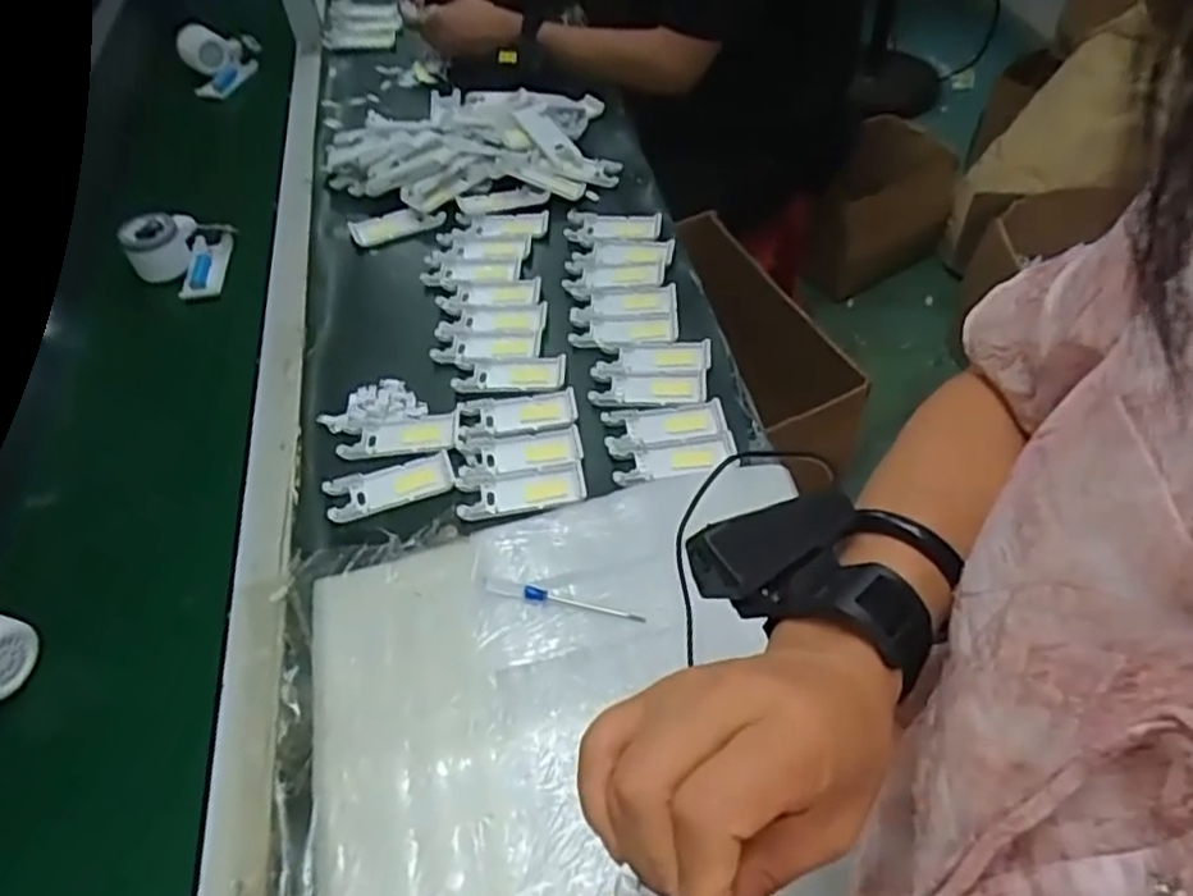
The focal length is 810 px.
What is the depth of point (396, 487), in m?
0.677
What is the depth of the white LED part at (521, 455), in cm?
70.6
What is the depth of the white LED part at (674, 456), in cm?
68.7
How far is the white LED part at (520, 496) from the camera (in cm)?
67.6
